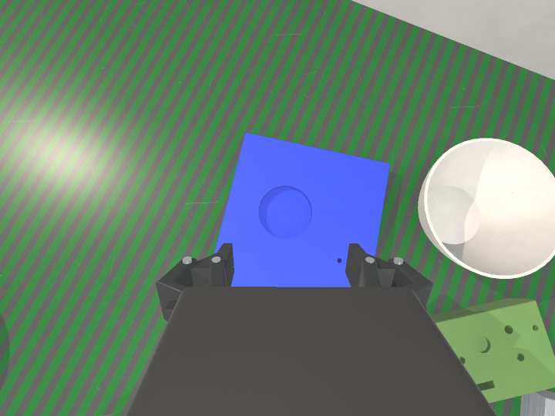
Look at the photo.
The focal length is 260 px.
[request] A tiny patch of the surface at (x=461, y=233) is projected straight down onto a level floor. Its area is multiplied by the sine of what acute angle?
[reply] roughly 90 deg
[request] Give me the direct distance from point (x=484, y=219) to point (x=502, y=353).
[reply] roughly 11.3 centimetres
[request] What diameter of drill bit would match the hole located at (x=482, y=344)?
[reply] roughly 1.3 centimetres
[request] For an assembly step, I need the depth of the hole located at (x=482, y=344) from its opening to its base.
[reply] roughly 0.3 centimetres
